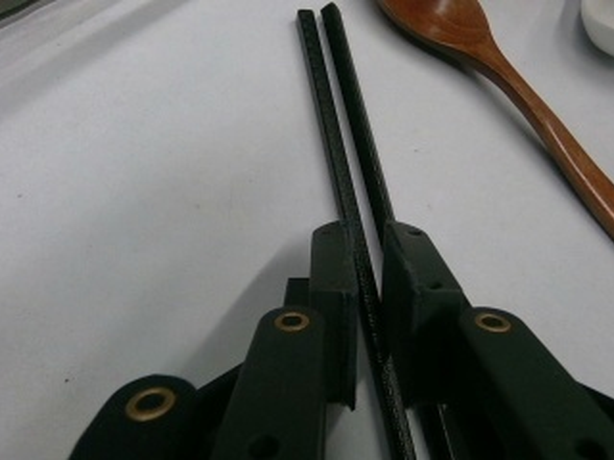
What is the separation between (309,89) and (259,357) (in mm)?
108

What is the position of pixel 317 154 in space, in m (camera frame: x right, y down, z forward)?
(0.004, -0.024, 0.133)

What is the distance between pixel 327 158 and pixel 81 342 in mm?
84

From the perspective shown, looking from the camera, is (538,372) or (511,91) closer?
(538,372)

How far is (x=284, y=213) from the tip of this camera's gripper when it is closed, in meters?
0.027

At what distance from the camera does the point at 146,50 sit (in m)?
0.142

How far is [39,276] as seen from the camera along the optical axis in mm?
105

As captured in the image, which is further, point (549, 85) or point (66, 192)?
point (549, 85)

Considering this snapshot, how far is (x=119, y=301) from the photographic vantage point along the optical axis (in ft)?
0.343

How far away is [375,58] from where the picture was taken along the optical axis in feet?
0.514

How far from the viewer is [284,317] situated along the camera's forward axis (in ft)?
0.230

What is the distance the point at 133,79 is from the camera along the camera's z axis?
13.6cm

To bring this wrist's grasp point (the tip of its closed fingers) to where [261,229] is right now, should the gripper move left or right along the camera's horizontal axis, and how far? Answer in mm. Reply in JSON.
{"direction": "left", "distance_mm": 29}

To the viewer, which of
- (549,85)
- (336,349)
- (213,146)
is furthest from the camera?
(549,85)

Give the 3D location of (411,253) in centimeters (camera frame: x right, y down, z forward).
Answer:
(2.1, 0.5, 8.3)

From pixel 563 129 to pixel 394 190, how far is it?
67 millimetres

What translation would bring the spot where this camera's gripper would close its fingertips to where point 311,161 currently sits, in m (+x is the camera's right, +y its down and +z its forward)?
(-0.014, -0.029, 0.018)

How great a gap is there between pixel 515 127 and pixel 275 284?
10.9 cm

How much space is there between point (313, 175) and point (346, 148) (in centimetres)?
1.6

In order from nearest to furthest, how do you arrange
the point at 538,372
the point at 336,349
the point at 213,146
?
the point at 538,372 < the point at 336,349 < the point at 213,146

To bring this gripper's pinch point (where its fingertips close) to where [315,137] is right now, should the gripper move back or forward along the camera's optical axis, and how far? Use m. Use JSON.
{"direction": "forward", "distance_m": 0.023}

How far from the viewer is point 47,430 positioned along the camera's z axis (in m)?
0.091

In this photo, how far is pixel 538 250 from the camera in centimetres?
12.8

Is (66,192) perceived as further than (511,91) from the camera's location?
No

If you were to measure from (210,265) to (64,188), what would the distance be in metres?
0.045

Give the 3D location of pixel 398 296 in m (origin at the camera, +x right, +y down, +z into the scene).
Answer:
(0.018, 0.013, 0.082)

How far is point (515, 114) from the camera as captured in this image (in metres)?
0.154
